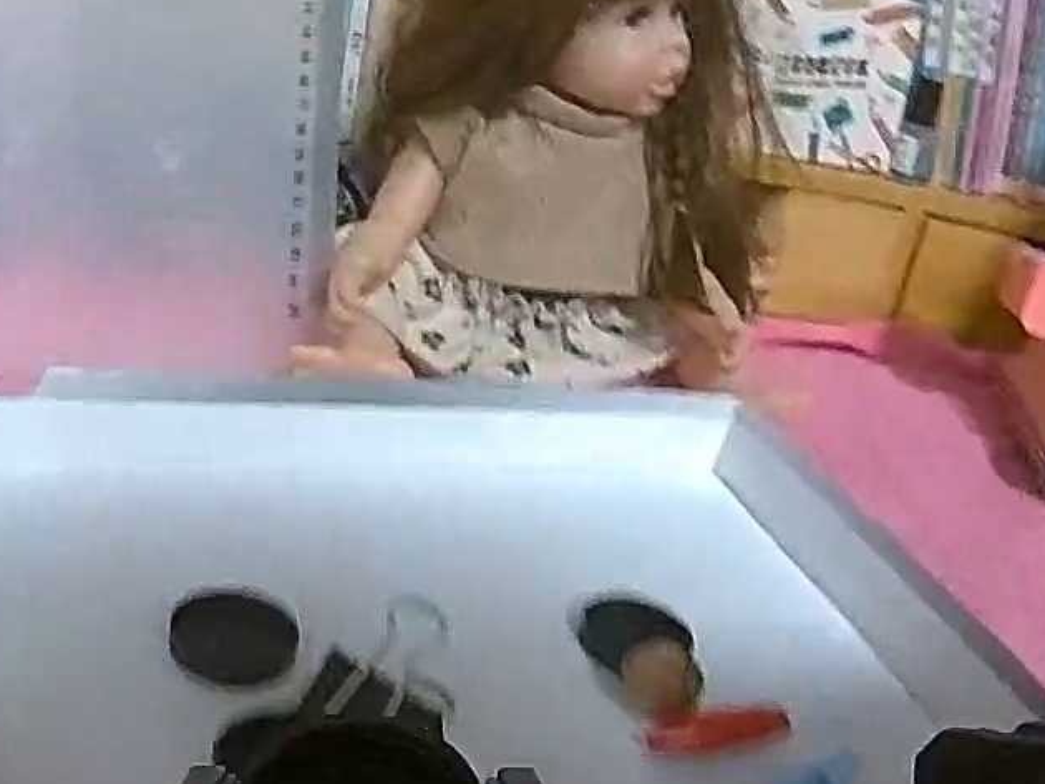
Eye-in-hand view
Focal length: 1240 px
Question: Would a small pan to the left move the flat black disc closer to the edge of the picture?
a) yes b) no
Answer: b)

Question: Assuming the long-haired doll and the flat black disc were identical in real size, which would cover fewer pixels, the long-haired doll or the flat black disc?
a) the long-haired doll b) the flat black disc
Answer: a)

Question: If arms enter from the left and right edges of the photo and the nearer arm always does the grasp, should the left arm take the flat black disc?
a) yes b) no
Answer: a)

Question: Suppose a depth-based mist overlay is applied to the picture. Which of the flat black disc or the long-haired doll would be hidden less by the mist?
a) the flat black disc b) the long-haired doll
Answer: a)

